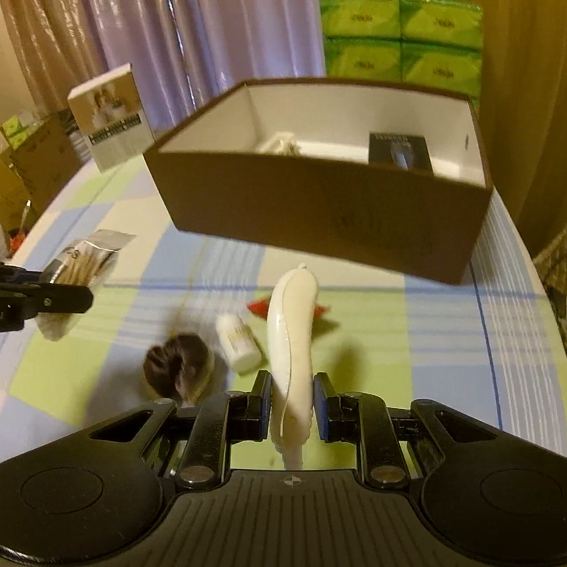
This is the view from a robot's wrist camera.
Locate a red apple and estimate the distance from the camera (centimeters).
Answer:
This photo doesn't show any red apple.
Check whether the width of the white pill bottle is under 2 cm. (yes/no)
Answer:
No.
